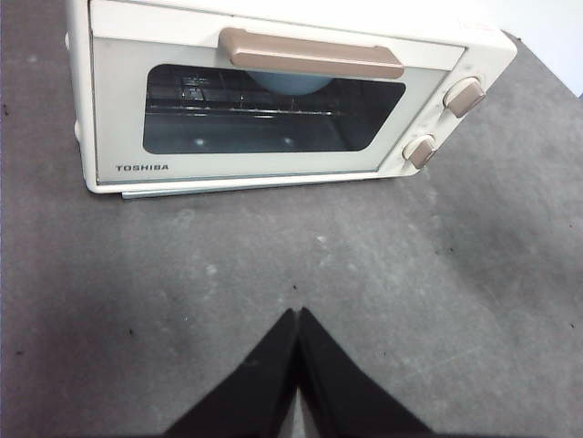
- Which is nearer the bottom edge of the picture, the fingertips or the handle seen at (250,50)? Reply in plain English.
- The fingertips are closer to the bottom edge than the handle seen at (250,50).
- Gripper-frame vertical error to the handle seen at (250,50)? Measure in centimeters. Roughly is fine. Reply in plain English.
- The gripper's vertical error to the handle seen at (250,50), expressed in its own frame, is 8 cm up.
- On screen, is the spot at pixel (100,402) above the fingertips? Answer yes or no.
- No.
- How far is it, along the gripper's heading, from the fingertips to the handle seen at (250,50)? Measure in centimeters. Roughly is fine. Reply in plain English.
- The forward offset of the handle seen at (250,50) from the gripper's fingertips along the approach axis is 18 cm.
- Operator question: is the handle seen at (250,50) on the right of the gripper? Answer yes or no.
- No
